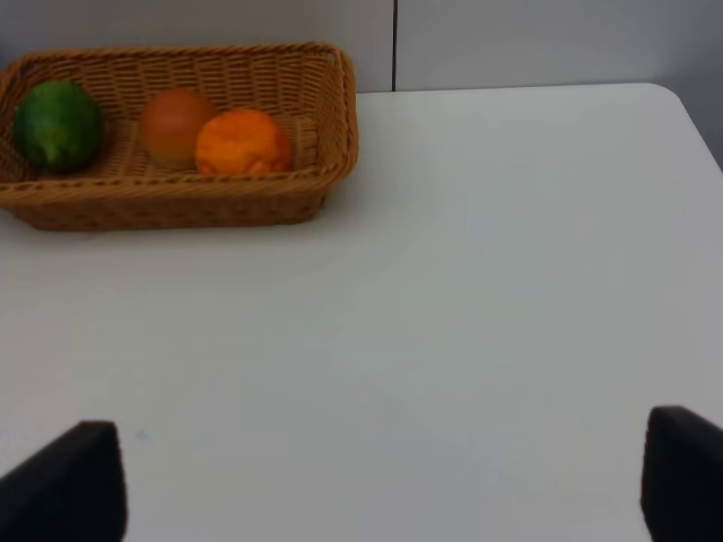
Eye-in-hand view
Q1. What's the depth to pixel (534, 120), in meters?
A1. ~0.636 m

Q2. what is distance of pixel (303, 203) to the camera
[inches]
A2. ~20.2 in

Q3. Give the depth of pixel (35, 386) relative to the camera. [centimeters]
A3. ~44.7 cm

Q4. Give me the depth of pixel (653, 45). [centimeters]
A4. ~64.4 cm

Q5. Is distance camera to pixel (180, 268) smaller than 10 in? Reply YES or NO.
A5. NO

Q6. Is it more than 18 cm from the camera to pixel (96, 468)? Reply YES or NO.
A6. NO

